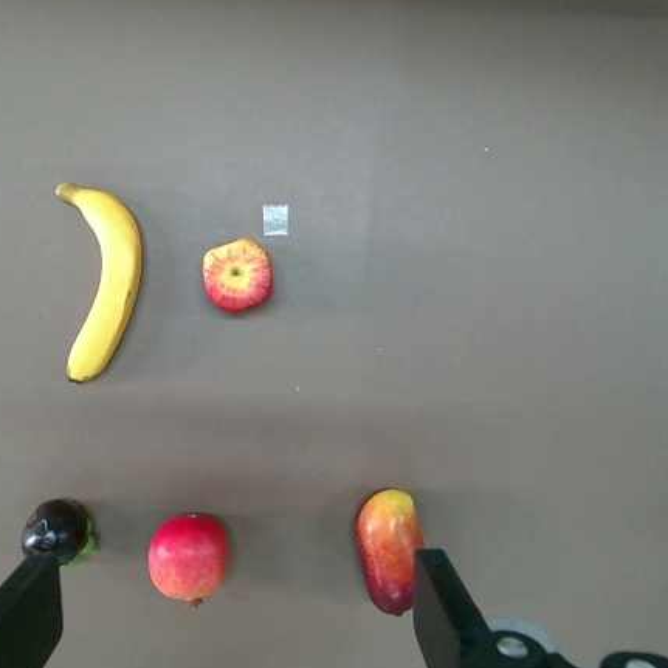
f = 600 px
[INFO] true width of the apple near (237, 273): 6.2 centimetres
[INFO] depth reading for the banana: 55.7 centimetres
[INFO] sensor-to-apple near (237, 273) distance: 53.4 centimetres
